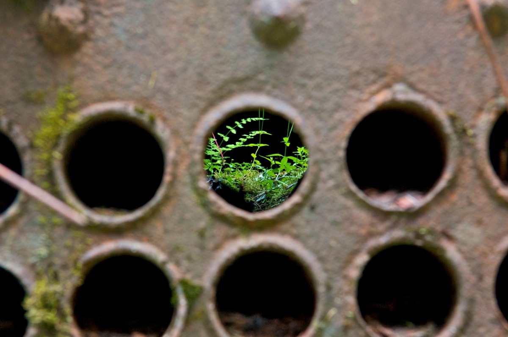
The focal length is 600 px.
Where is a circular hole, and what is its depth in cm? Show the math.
Pixel: (396, 154)
Edge pixels: (390, 205), (402, 104)
Span in the image = √((402 − 390)² + (205 − 104)²) = 102 px
Physical span ≈ 6.0 cm
Distance from the camera = focal length × physical span ÷ span in the image = 600 × 6.0 ÷ 102 = 35.3 cm
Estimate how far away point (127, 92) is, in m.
0.305
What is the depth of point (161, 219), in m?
0.304
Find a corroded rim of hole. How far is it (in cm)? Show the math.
Pixel: (199, 156)
Edge pixels: (236, 95), (262, 225)
Span in the image = √((262 − 236)² + (225 − 95)²) = 133 px
Physical span ≈ 6.7 cm
Distance from the camera = focal length × physical span ÷ span in the image = 600 × 6.7 ÷ 133 = 30.2 cm
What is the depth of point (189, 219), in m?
0.304
